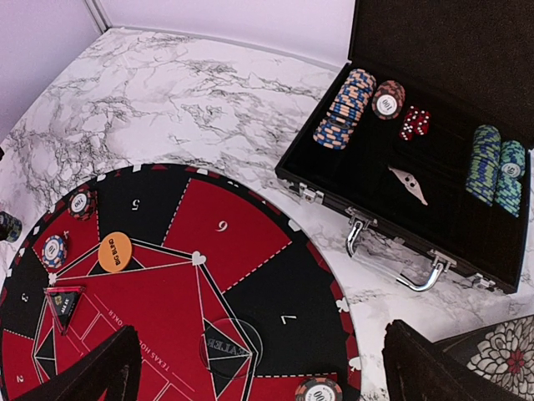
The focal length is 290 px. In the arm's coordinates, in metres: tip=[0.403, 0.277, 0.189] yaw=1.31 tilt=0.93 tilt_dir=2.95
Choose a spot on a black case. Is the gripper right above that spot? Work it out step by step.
Black case: at (460, 56)
Spot straight below the gripper: (280, 338)
Error right in the picture ≈ 0.235 m
Error up in the picture ≈ 0.267 m
Picture right, in the arm's axes = (cos(yaw), sin(yaw)) = (cos(1.31), sin(1.31)) = (0.258, 0.966)
Picture up, in the arm's axes = (-sin(yaw), cos(yaw)) = (-0.966, 0.258)
Move = error right × picture right + error up × picture up = 0.235 × (0.258, 0.966) + 0.267 × (-0.966, 0.258) = (-0.197, 0.296) m
New position = tip + move = (0.403, 0.277) + (-0.197, 0.296) = (0.206, 0.573) m
Distance to move = √((-0.197)² + 0.296²) = 0.356 m
Lined up (within 0.02 m)? 0.356 ≥ 0.02, so no
